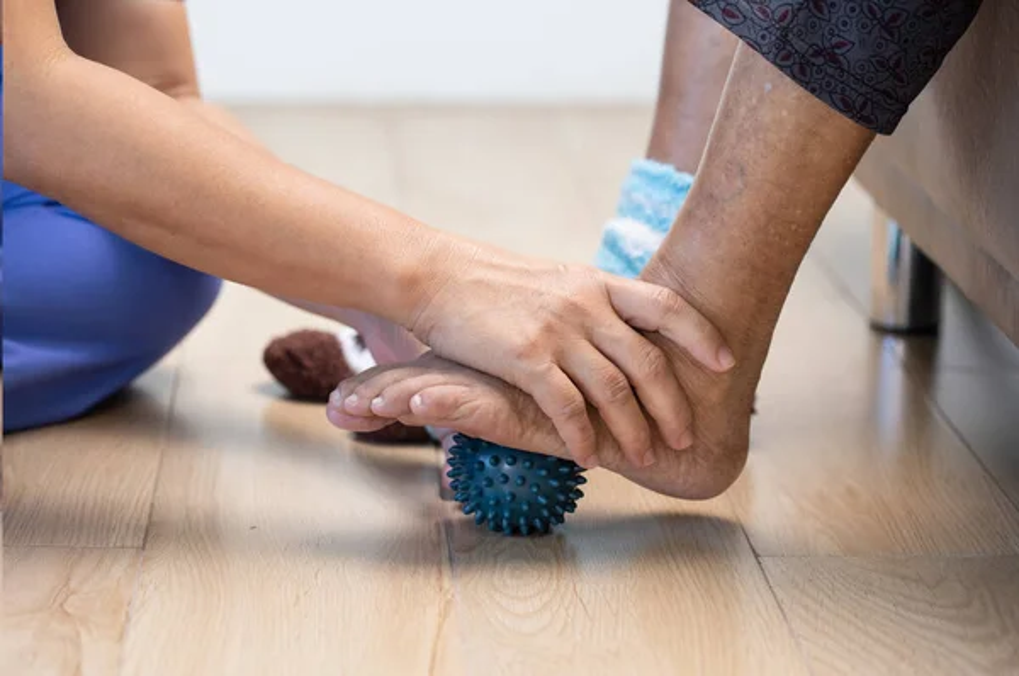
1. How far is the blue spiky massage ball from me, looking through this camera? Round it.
1.3 m
